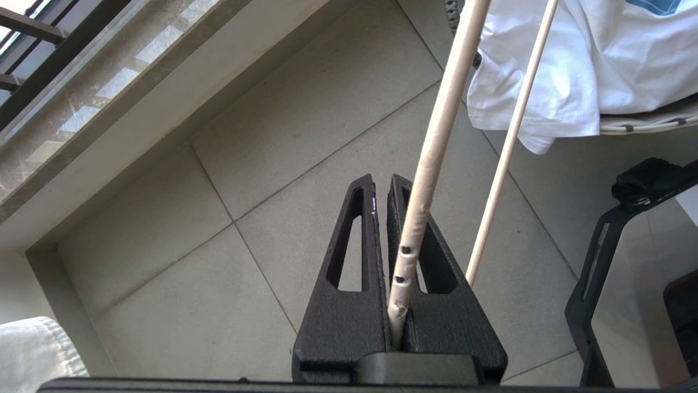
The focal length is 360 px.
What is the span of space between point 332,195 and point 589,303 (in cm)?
53.6

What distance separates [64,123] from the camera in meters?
0.678

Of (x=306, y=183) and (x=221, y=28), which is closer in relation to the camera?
(x=221, y=28)

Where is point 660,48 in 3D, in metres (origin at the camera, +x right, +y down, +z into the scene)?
(0.289, -0.141, 0.330)

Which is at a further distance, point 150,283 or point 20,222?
point 150,283

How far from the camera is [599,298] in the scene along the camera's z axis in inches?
19.10

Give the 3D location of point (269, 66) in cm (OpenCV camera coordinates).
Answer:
(-18.6, -30.9, 82.4)

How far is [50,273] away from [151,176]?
0.461 meters

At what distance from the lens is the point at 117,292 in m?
1.046

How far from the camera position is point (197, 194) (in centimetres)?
93.5

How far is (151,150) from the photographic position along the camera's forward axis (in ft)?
2.930

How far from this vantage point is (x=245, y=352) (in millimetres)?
964

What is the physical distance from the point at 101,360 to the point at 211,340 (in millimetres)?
375

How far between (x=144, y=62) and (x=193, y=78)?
0.359 ft

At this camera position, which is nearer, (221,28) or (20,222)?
(221,28)

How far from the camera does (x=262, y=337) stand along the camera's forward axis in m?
0.944

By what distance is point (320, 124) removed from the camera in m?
0.831

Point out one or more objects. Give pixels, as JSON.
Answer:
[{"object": "hanger", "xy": [436, 136]}]
